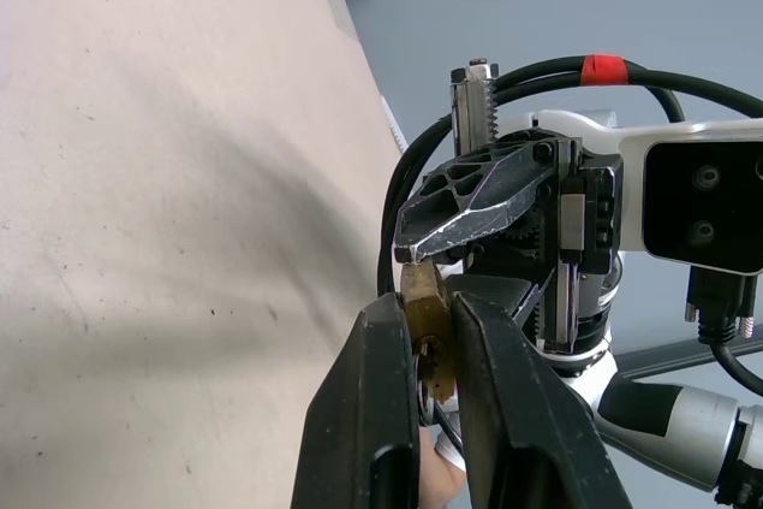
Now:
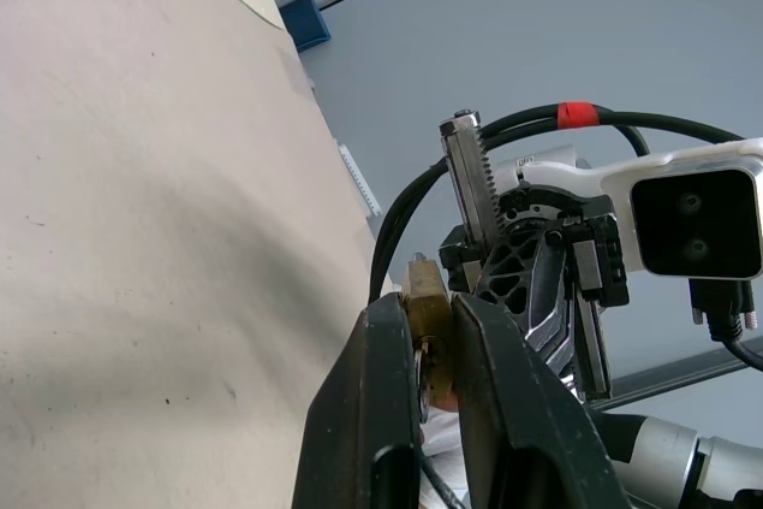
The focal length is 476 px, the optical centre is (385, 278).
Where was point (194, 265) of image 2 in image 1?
[238, 185]
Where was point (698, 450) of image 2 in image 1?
[739, 420]
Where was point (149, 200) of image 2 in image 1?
[195, 112]
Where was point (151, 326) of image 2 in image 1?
[196, 239]
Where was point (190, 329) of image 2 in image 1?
[234, 247]
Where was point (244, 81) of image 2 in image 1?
[289, 7]
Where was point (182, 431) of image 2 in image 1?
[224, 347]
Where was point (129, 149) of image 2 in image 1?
[175, 57]
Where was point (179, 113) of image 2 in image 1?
[225, 29]
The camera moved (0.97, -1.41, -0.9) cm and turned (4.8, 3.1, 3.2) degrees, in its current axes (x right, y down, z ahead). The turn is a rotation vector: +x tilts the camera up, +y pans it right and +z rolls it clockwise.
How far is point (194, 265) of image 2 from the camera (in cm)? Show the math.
Match in image 1: (238, 185)
Lens distortion: small
Corrected for the turn = (238, 185) rotated by (-4.8, -3.1, -3.2) degrees = (207, 234)
Shift in y = 234 - 265 = -31 px
Pixels from centre = 234 - 278 = -44 px
Depth = (focal length * move down - pixels from centre * move ahead) / shift = (476 * (-1.41) - (-44) * (-0.9)) / (-31) = (-671.16 - 39.6) / (-31) = -710.76 / (-31) = 22.9 cm
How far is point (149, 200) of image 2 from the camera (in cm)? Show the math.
Match in image 1: (195, 112)
Lens distortion: small
Corrected for the turn = (195, 112) rotated by (-4.8, -3.1, -3.2) degrees = (162, 164)
Shift in y = 164 - 200 = -36 px
Pixels from centre = 164 - 278 = -114 px
Depth = (focal length * move down - pixels from centre * move ahead) / shift = (476 * (-1.41) - (-114) * (-0.9)) / (-36) = (-671.16 - 102.6) / (-36) = -773.76 / (-36) = 21.5 cm
